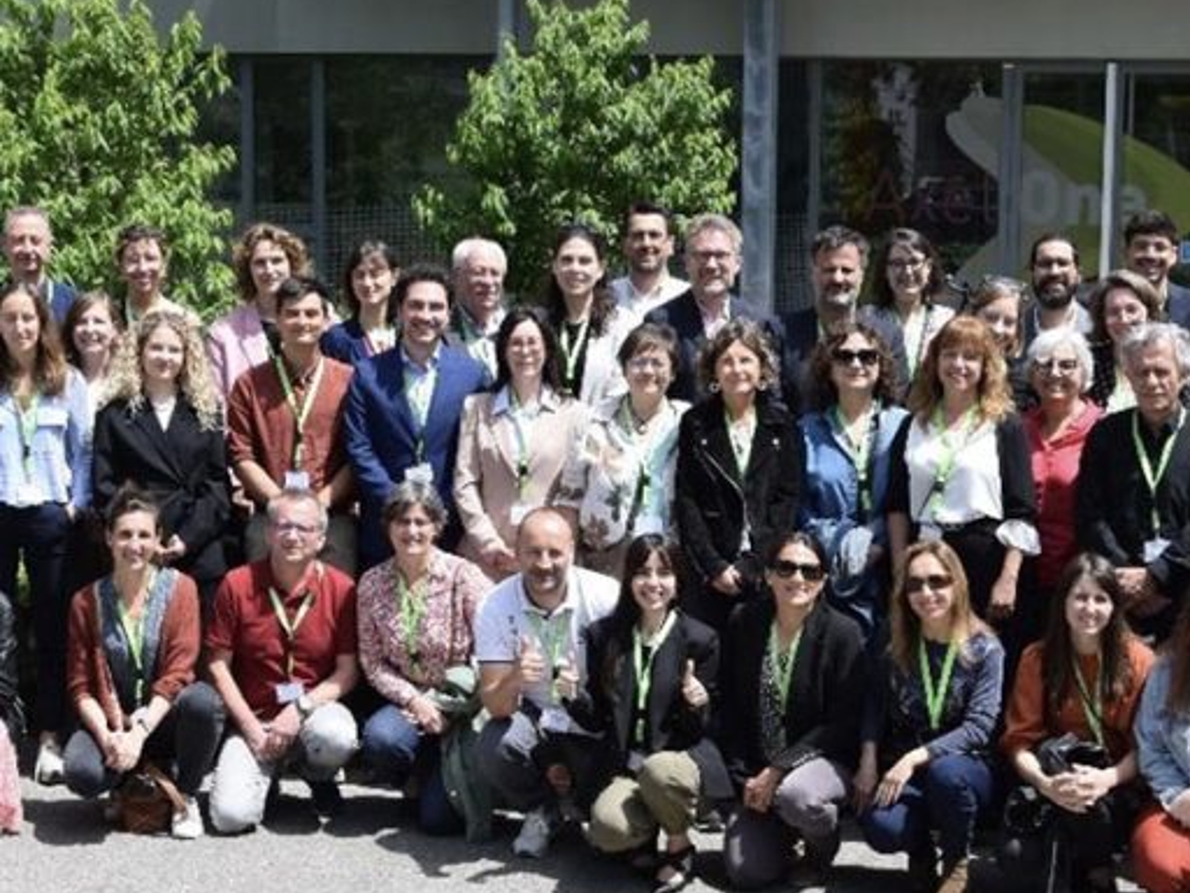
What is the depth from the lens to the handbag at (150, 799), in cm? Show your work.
Edges: (146, 764), (146, 835)
Real size across the line of sight ≈ 25.9 cm
Size in pixels = 835 − 764 = 71 px
Focal length ≈ 1970 px
Depth = focal length × real size ÷ size in pixels = 1970 × 25.9 ÷ 71 = 718.6 cm
